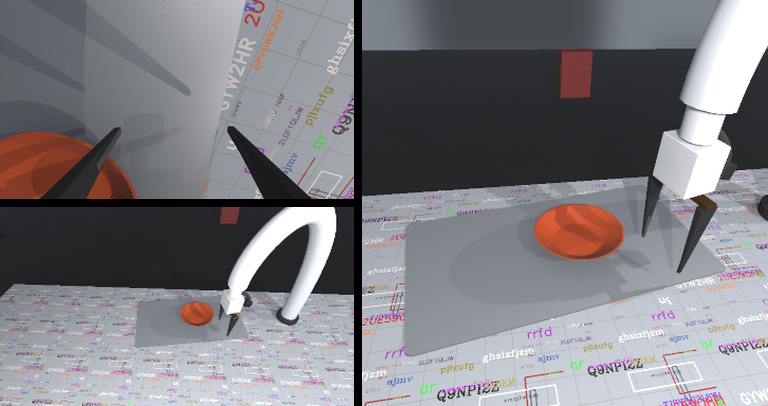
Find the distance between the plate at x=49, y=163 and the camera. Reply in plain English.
Around 18.0cm.
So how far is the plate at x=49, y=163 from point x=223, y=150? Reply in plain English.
17.1cm or so.
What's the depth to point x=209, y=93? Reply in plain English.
About 15.7cm from the camera.
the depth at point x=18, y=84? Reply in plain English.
I'd say 15.9cm.
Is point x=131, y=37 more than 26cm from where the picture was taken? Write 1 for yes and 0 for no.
0
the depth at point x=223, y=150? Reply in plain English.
Roughly 17.7cm.
